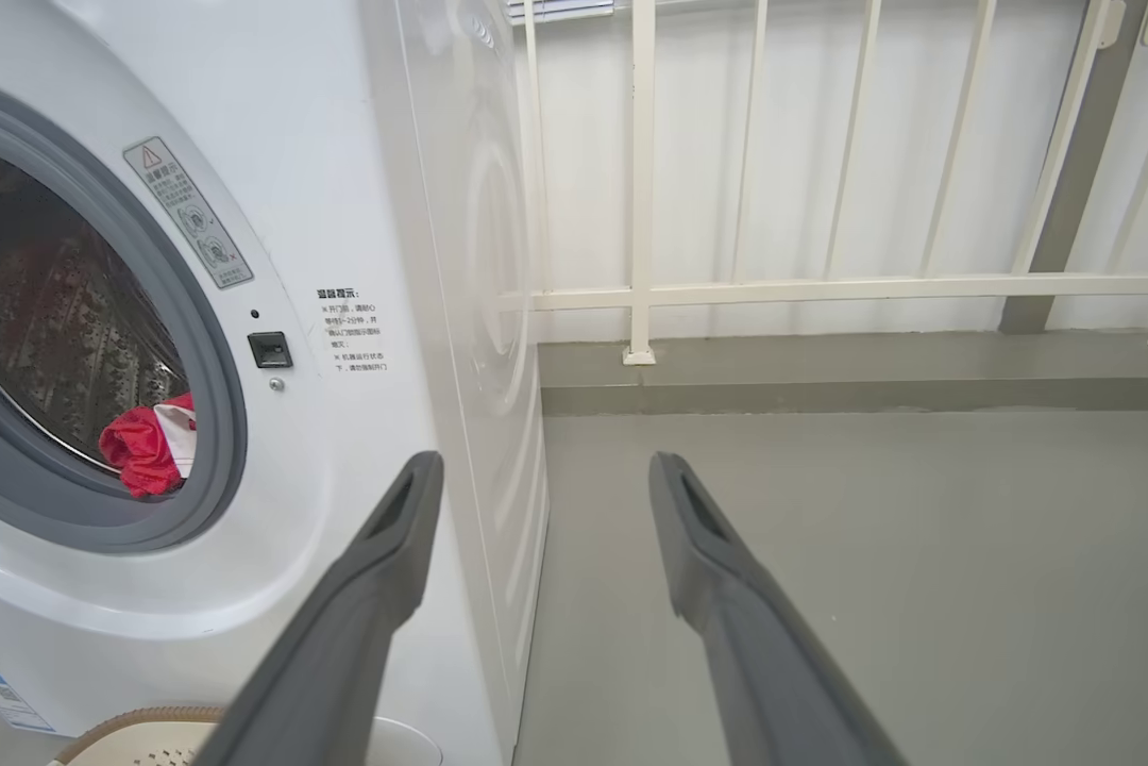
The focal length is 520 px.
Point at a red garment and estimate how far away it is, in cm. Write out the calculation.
Location: (135, 450)
Opposite edges: (121, 415), (153, 493)
Size in the image = √((153 - 121)² + (493 - 415)²) = 84 px
True size ≈ 8.0 cm
Depth = focal length × true size / size in the image = 520 × 8.0 / 84 = 49.5 cm
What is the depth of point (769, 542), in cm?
81.8
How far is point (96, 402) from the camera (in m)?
0.64
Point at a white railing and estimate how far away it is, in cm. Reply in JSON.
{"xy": [641, 296], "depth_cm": 121.4}
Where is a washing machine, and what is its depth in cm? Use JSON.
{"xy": [187, 200], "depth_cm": 27.9}
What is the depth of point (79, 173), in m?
0.28
